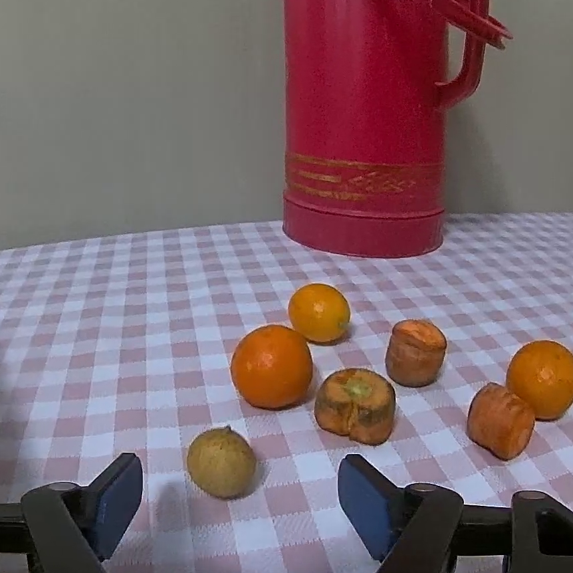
<question>Suppose the small tan round fruit at (x=220, y=459) and the tall red thermos flask were shifted, keeping their distances from the camera, so it looked straight through both. Which would be at the back, the tall red thermos flask or the small tan round fruit at (x=220, y=459)?
1: the tall red thermos flask
2: the small tan round fruit</question>
<answer>1</answer>
<question>If the small tan round fruit at (x=220, y=459) started tipping sideways toward the tall red thermos flask, which side of the small tan round fruit at (x=220, y=459), left or right as the camera sees it, would need a brace?
1: left
2: right</question>
<answer>2</answer>
<question>Which way, left or right in the camera's view, would the small tan round fruit at (x=220, y=459) move if kicked on the side turned away from the tall red thermos flask?
1: left
2: right</question>
<answer>2</answer>
<question>Compared with the small tan round fruit at (x=220, y=459), does the tall red thermos flask need the focus ring turned more toward minimum focus?
1: yes
2: no</question>
<answer>2</answer>
